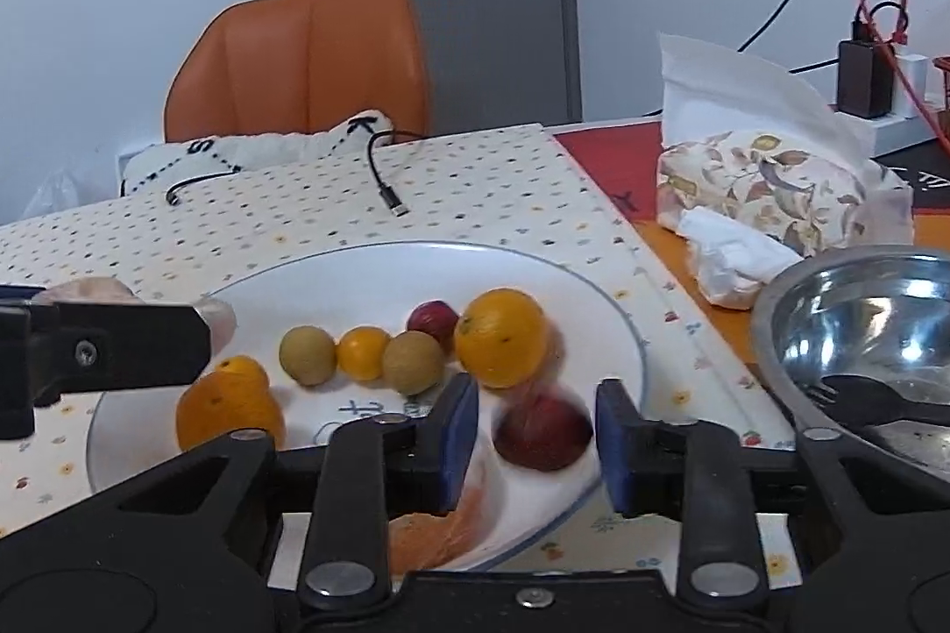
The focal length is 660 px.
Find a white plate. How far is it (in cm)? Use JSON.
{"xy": [337, 290], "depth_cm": 30.5}
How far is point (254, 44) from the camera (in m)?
0.995
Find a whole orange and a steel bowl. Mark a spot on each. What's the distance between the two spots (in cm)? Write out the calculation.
Whole orange: pixel (503, 330), depth: about 24.7 cm
Steel bowl: pixel (936, 326), depth: about 23.0 cm
Offset in the image plane: about 17.6 cm
Depth offset = 24.7 - 23.0 = 1.7 cm
Straight-line distance = sqrt(offset in the image plane^2 + depth offset^2) = sqrt(17.6^2 + 1.7^2) = 17.7 cm
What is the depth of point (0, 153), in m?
1.478
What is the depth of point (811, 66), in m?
0.911
